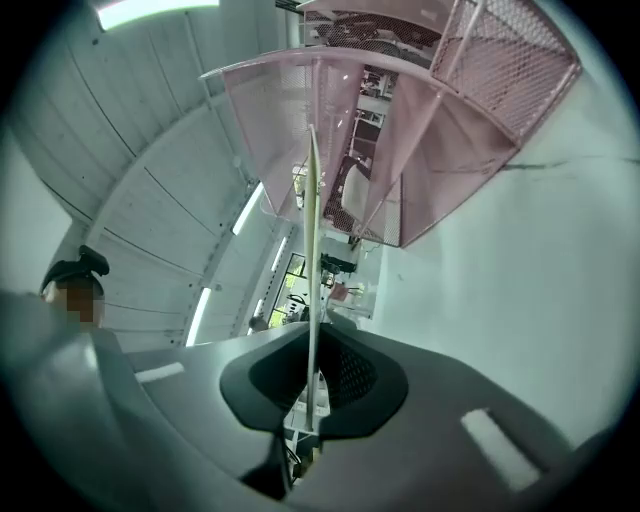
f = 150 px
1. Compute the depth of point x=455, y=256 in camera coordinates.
roughly 0.137 m
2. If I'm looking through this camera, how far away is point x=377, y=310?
roughly 0.307 m
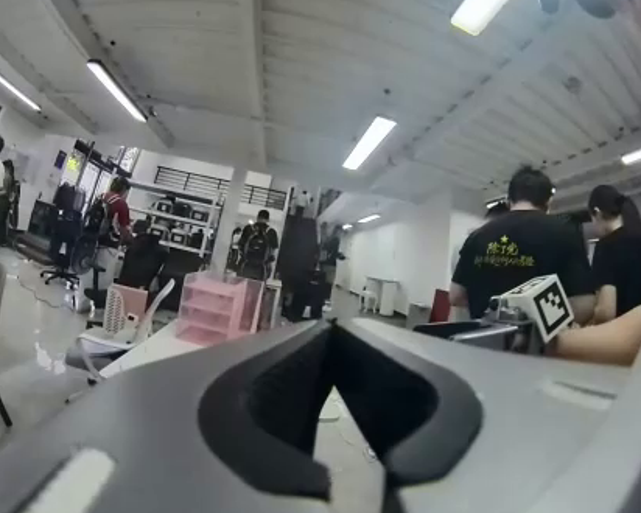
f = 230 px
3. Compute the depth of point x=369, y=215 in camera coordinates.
roughly 5.230 m
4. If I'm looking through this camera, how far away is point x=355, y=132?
roughly 2.694 m
